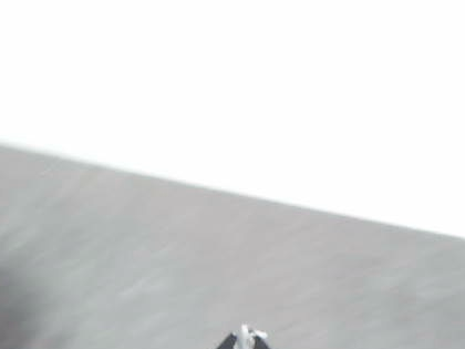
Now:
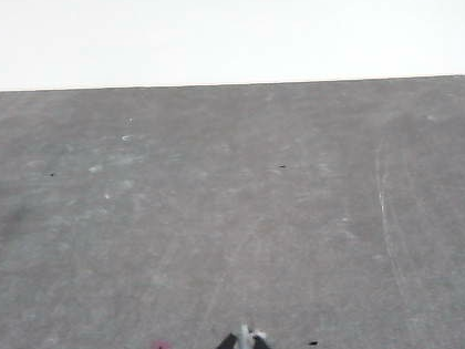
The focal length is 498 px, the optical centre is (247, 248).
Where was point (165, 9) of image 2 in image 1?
[220, 129]
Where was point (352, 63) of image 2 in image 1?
[373, 208]
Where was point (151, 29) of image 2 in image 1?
[203, 141]
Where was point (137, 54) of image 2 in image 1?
[186, 157]
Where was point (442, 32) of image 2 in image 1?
[457, 203]
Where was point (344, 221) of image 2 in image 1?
out of view
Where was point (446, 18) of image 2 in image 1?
[464, 193]
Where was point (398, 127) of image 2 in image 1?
[395, 300]
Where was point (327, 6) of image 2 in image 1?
[362, 160]
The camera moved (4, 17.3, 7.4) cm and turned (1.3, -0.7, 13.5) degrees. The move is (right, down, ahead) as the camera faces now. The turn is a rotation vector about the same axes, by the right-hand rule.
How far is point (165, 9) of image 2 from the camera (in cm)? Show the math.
In image 1: (220, 129)
Lens distortion: small
Without the rotation = (220, 129) rotated by (-1.3, 0.7, -13.5) degrees = (201, 150)
Parallax in y = 150 - 9 = 141 px
Pixels from centre = 150 - 248 = -98 px
Depth = (focal length * move down - pixels from centre * move ahead) / parallax = (498 * 17.3 - (-98) * 7.4) / 141 = (8615.4 - (-725.2)) / 141 = 9340.6 / 141 = 66.2 cm
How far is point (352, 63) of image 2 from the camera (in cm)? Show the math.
In image 1: (373, 208)
Lens distortion: small
Without the rotation = (373, 208) rotated by (-1.3, 0.7, -13.5) degrees = (368, 190)
Parallax in y = 190 - 63 = 127 px
Pixels from centre = 190 - 248 = -58 px
Depth = (focal length * move down - pixels from centre * move ahead) / parallax = (498 * 17.3 - (-58) * 7.4) / 127 = (8615.4 - (-429.2)) / 127 = 9044.6 / 127 = 71.2 cm
